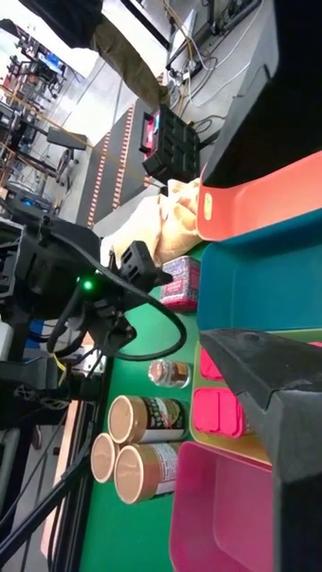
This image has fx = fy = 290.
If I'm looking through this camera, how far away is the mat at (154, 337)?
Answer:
about 22.1 inches
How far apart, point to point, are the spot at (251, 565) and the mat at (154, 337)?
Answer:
about 13.4 inches
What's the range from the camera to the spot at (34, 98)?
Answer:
about 214.7 inches
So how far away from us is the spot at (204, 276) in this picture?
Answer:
about 15.9 inches
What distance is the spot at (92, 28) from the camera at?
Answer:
about 80.2 inches
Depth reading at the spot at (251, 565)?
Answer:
about 12.3 inches
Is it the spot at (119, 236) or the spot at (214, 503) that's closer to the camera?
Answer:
the spot at (214, 503)
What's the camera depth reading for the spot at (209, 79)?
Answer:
about 90.6 inches
